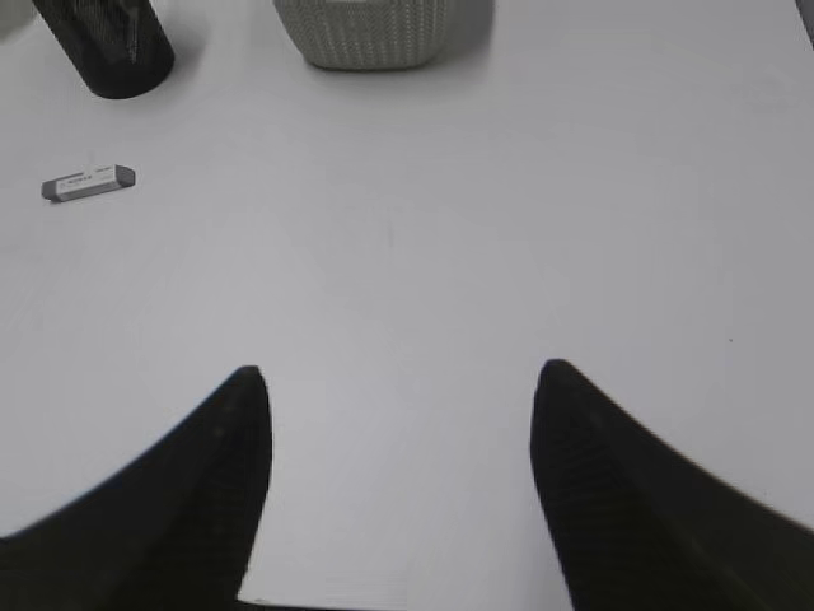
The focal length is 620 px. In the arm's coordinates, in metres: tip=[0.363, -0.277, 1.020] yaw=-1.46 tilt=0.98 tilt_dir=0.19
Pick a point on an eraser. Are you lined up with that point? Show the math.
Eraser: pixel (89, 183)
Going straight down, the gripper lands at: (452, 570)
Gap right in the picture ≈ -0.248 m
Gap up in the picture ≈ 0.264 m
Picture right, in the arm's axes = (cos(yaw), sin(yaw)) = (cos(-1.46), sin(-1.46)) = (0.111, -0.994)
Picture up, in the arm's axes = (-sin(yaw), cos(yaw)) = (0.994, 0.111)
Move = gap right · picture right + gap up · picture up = -0.248 · (0.111, -0.994) + 0.264 · (0.994, 0.111) = (0.235, 0.276) m
Goal = tip + move = (0.363, -0.277) + (0.235, 0.276) = (0.598, -0.001) m
Distance to move = √(0.235² + 0.276²) = 0.362 m
Lined up (within 0.02 m)? 0.362 ≥ 0.02, so no
